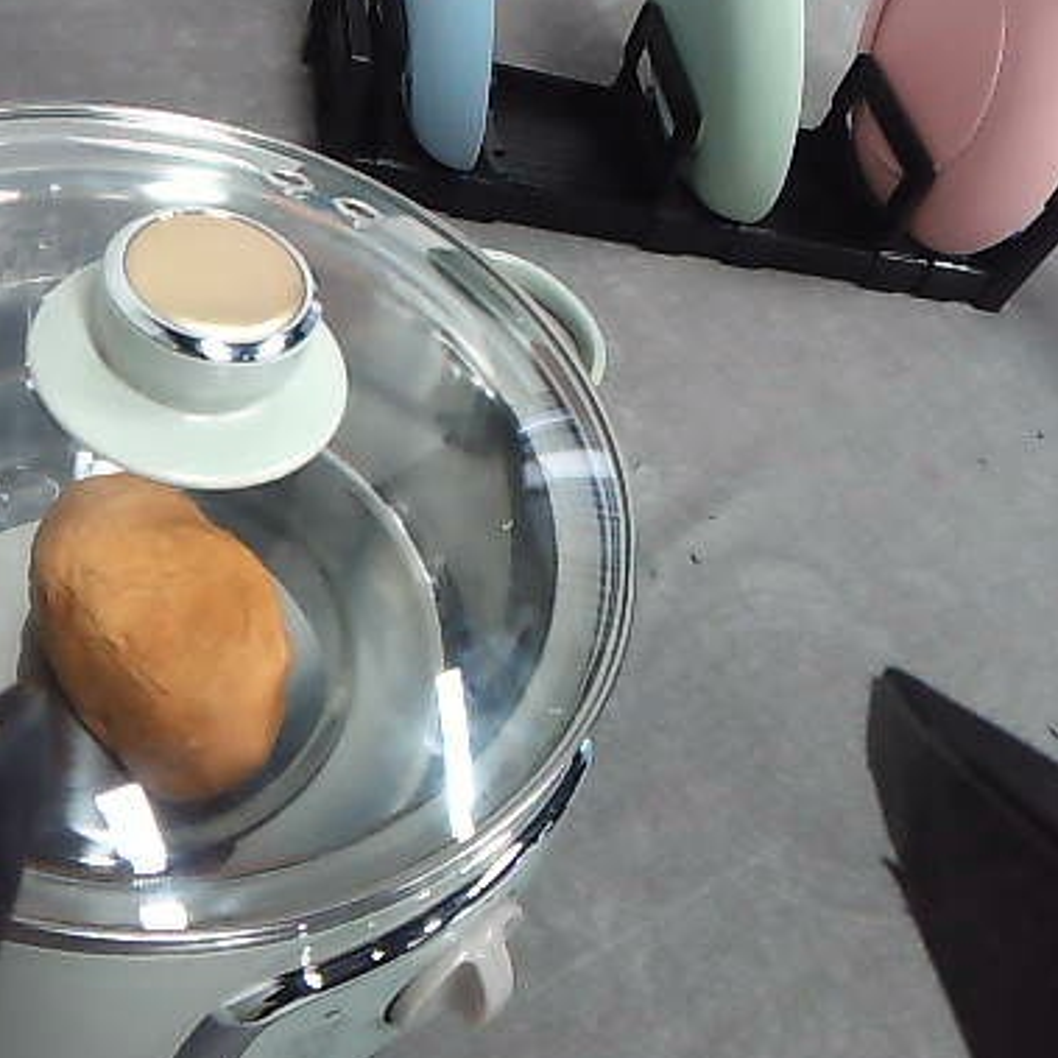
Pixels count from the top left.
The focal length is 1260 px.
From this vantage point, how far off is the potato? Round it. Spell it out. thirty-two centimetres
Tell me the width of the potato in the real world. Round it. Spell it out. six centimetres
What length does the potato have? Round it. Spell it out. eight centimetres
